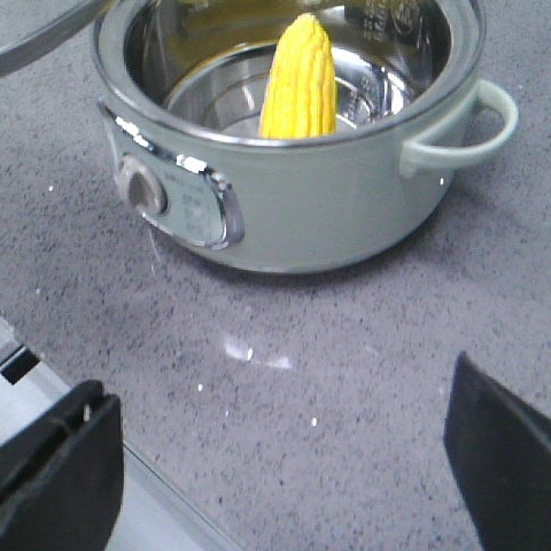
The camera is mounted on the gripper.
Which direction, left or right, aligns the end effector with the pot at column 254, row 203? From what I can see, left.
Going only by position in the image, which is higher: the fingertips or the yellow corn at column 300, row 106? The yellow corn at column 300, row 106 is higher in the image.
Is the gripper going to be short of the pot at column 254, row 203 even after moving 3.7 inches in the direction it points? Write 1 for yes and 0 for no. 1
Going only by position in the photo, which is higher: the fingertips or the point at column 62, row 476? In the photo, the fingertips appear higher than the point at column 62, row 476.
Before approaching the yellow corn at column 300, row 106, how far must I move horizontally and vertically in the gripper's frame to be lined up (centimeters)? The sideways and vertical offset from the gripper's axis to the yellow corn at column 300, row 106 is 1.4 centimeters to the right and 3.8 centimeters up.
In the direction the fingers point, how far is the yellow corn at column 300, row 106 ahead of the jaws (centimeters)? Around 27.3 centimeters forward.
